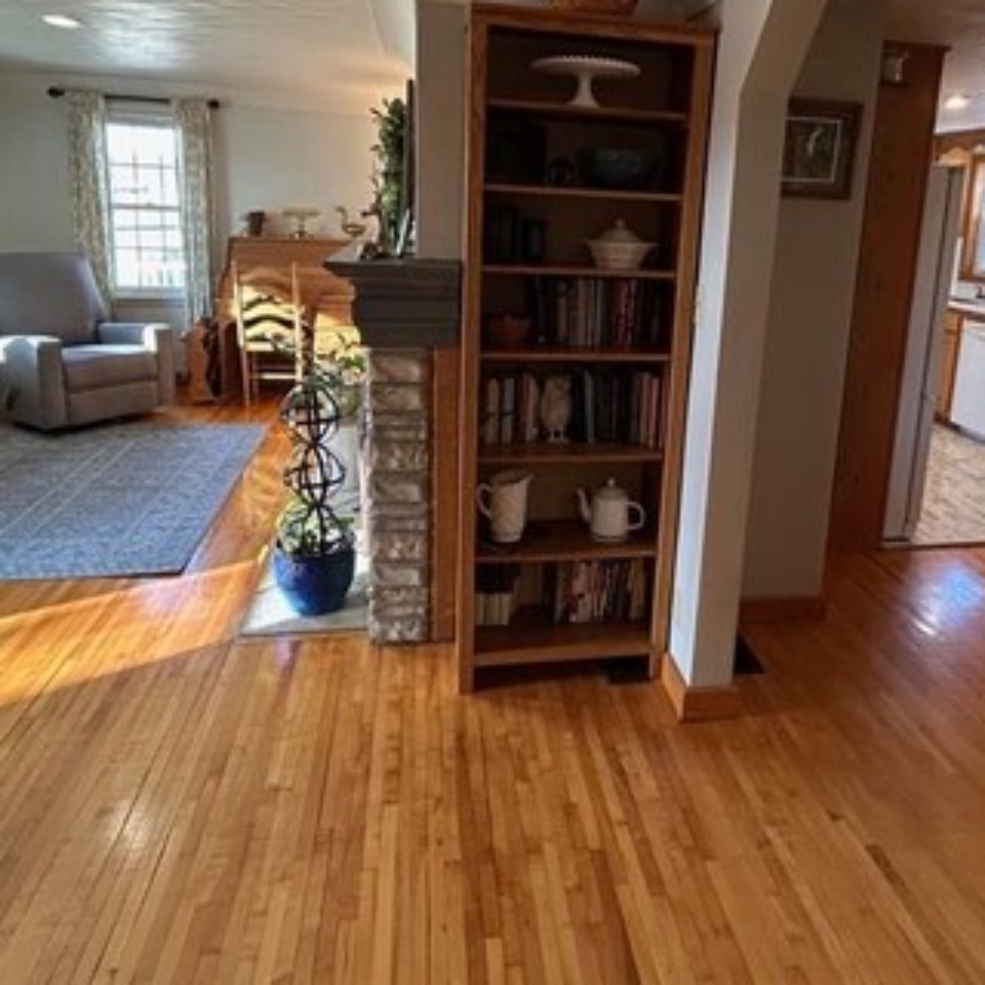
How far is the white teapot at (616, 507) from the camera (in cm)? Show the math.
Edges: (599, 485), (627, 540)
Physical span ≈ 19.9 cm
Span in the image = √((627 − 599)² + (540 − 485)²) = 62 px
Focal length ≈ 810 px
Distance = focal length × physical span / span in the image = 810 × 19.9 / 62 = 260.0 cm
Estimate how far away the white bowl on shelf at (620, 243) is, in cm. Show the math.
Edges: (587, 246), (654, 246)
Physical span ≈ 20.4 cm
Span in the image = 654 − 587 = 67 px
Distance = focal length × physical span / span in the image = 810 × 20.4 / 67 = 246.6 cm
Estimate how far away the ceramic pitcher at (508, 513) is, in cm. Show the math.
Edges: (505, 472), (505, 545)
Physical span ≈ 23.1 cm
Span in the image = 545 − 472 = 73 px
Distance = focal length × physical span / span in the image = 810 × 23.1 / 73 = 256.3 cm
